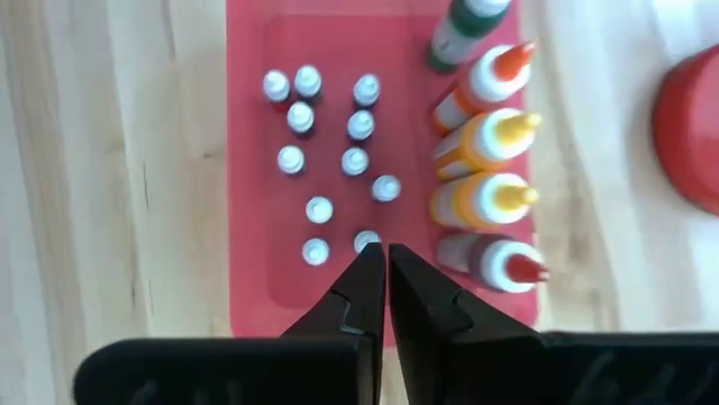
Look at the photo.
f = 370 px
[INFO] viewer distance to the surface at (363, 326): 6.1 cm
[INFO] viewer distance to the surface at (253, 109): 28.4 cm
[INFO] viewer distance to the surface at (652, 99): 30.9 cm
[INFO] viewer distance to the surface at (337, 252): 28.2 cm
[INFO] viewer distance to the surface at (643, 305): 29.7 cm
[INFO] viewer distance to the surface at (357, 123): 24.4 cm
